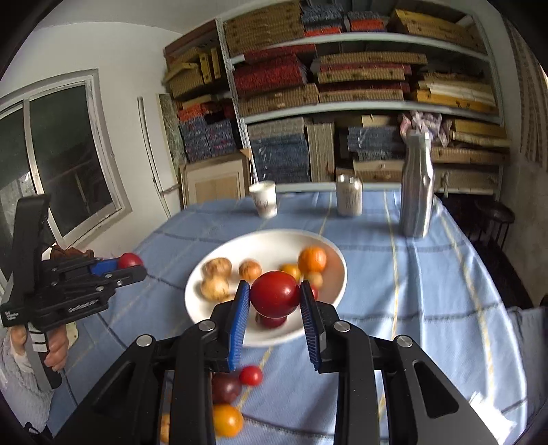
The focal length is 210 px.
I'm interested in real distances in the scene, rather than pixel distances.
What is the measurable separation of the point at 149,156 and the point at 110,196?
1.399ft

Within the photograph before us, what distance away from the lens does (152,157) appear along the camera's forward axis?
1353 mm

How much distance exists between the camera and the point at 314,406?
163mm

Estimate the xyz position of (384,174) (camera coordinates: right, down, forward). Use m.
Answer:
(0.687, -0.374, 1.162)

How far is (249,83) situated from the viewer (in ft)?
3.463

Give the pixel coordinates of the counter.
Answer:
(428, 290)

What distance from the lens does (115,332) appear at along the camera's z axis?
0.280 meters

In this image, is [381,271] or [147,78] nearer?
[381,271]

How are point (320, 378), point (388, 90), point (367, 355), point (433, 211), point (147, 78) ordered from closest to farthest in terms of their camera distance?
point (367, 355), point (320, 378), point (433, 211), point (388, 90), point (147, 78)

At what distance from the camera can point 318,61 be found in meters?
1.070

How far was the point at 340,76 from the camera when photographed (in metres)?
0.936

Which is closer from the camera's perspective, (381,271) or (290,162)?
(381,271)

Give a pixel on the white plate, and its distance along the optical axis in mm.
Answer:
[263, 244], 420 mm

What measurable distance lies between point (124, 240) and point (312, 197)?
1.301m

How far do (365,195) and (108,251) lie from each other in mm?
1476

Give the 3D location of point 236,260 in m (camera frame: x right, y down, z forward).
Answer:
(-0.075, 0.052, 0.402)

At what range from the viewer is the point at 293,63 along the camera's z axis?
0.916m

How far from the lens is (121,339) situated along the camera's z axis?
0.267 m

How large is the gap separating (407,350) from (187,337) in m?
0.087
